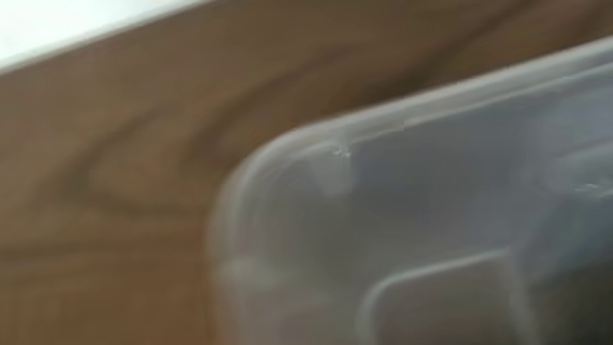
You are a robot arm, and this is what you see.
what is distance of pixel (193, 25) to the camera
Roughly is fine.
34 cm.

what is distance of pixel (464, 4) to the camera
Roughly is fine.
30 cm.

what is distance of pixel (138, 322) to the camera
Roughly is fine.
27 cm.

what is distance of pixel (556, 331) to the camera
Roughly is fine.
23 cm.

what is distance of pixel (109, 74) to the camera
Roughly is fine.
34 cm.

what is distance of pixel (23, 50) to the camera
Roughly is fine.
36 cm.

